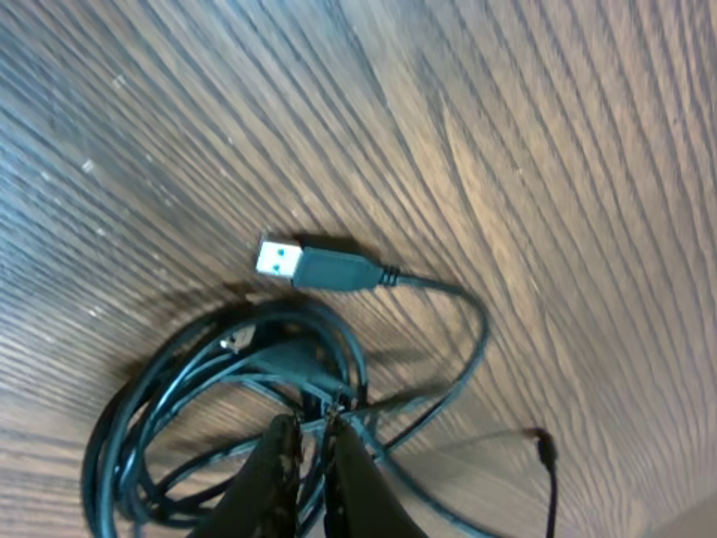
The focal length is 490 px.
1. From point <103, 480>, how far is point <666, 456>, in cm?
53 centimeters
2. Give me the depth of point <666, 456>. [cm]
50 centimeters
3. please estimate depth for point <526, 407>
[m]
0.30 meters
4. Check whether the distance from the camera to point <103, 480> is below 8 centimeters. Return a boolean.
false
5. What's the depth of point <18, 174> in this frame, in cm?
11 centimeters
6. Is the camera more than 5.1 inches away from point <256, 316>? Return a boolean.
true
